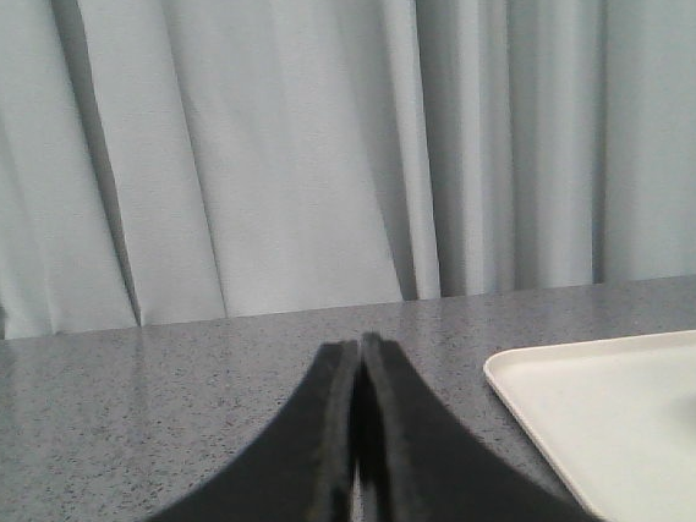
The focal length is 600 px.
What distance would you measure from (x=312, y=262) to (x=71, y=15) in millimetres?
334

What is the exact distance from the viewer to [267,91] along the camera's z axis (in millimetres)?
601

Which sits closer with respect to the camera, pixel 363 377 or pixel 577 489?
pixel 363 377

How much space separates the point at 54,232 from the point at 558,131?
528 millimetres

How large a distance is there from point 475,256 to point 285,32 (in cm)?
30.9

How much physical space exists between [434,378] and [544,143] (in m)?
0.329

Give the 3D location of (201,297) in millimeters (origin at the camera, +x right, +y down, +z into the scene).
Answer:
(-154, 38, 635)

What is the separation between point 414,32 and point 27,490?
1.648ft

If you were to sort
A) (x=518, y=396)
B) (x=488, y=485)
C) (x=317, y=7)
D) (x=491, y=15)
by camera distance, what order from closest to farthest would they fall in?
1. (x=488, y=485)
2. (x=518, y=396)
3. (x=317, y=7)
4. (x=491, y=15)

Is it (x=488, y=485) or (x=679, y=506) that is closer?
(x=488, y=485)

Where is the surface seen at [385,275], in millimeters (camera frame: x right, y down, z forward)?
(41, 16, 651)

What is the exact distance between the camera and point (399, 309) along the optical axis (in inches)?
24.44

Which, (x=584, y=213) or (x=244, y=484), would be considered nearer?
(x=244, y=484)

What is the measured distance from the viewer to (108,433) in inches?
16.14

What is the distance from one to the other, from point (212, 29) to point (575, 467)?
1.673ft

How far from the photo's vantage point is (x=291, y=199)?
2.055ft

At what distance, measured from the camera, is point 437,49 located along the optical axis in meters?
0.635

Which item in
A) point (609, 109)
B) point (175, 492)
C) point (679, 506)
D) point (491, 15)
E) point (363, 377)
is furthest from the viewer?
point (609, 109)

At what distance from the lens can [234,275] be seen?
64.3 centimetres

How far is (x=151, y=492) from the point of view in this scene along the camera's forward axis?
337 millimetres

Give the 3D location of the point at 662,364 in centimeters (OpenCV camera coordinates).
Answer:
(22.5, 7.4, 43.1)

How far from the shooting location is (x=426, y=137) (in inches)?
24.80

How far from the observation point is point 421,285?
2.173 feet
